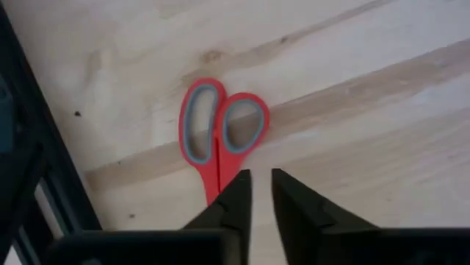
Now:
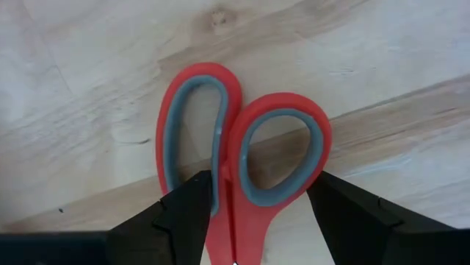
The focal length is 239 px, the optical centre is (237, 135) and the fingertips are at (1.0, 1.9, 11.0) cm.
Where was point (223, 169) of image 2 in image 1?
[214, 133]
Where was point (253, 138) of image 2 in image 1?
[230, 117]
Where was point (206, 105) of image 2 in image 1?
[206, 99]
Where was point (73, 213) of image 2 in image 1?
[126, 164]
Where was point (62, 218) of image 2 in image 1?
[119, 168]
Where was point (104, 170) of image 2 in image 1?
[147, 137]
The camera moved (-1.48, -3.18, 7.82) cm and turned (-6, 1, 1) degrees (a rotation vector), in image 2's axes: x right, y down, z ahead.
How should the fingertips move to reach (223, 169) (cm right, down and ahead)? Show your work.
Match in image 1: (214, 133)
Lens distortion: small
Corrected for the turn = (214, 133) rotated by (6, -1, -1) degrees = (209, 108)
Disparity in y = 108 - 169 = -61 px
Pixels from centre = 108 - 135 = -27 px
Depth = (focal length × move down - pixels from centre × move ahead) / disparity = (239 × (-3.18) - (-27) × 7.82) / (-61) = (-760.02 - (-211.14)) / (-61) = -548.88 / (-61) = 9.0 cm
Right of the camera = (x - centre x) × depth / focal length = (223 - 237) × 9.0 / 239 = -0.5 cm
Down from the camera = (y - centre y) × depth / focal length = (169 - 135) × 9.0 / 239 = 1.3 cm
From the fingertips = (right, down, depth) - fingertips = (-0.5, 1.3, 9.0) - (1.0, 1.9, 11.0) = (-1.5, -0.6, -2.0) cm
Would the fingertips close on that exact spot? maybe
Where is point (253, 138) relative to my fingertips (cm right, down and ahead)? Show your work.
Match in image 1: (230, 117)
Lens distortion: small
Corrected for the turn = (230, 117) rotated by (6, -1, -1) degrees = (225, 92)
Disparity in y = 92 - 138 = -46 px
Pixels from centre = 92 - 135 = -43 px
Depth = (focal length × move down - pixels from centre × move ahead) / disparity = (239 × (-3.18) - (-43) × 7.82) / (-46) = (-760.02 - (-336.26)) / (-46) = -423.76 / (-46) = 9.2 cm
Right of the camera = (x - centre x) × depth / focal length = (253 - 237) × 9.2 / 239 = 0.6 cm
Down from the camera = (y - centre y) × depth / focal length = (138 - 135) × 9.2 / 239 = 0.1 cm
From the fingertips = (right, down, depth) - fingertips = (0.6, 0.1, 9.2) - (1.0, 1.9, 11.0) = (-0.4, -1.8, -1.8) cm
Would the fingertips close on that exact spot? no
